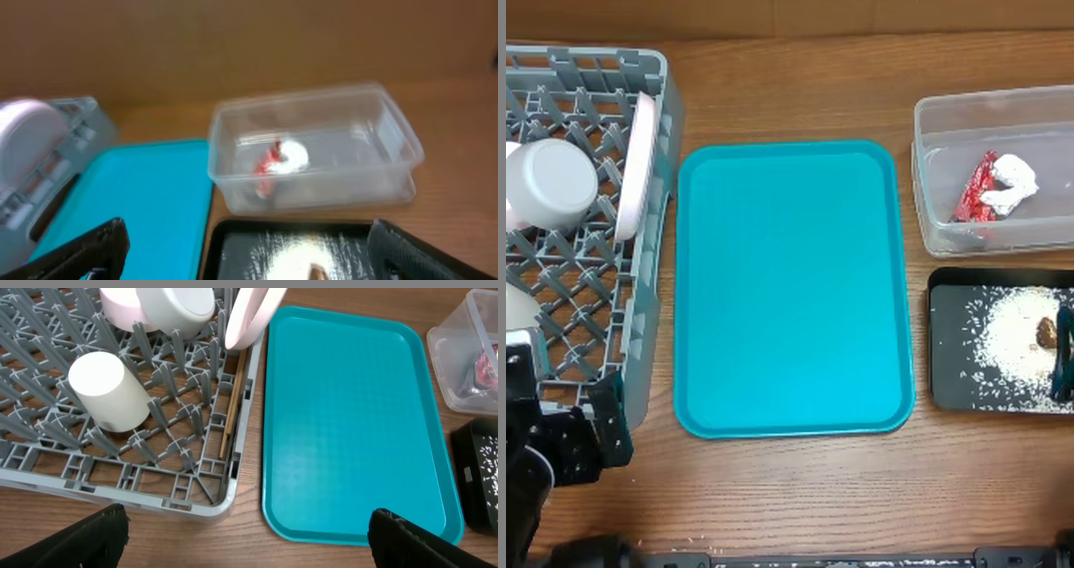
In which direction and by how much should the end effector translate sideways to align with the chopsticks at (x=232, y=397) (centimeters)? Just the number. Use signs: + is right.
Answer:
-2.6
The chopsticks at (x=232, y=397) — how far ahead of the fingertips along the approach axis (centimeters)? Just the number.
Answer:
29.2
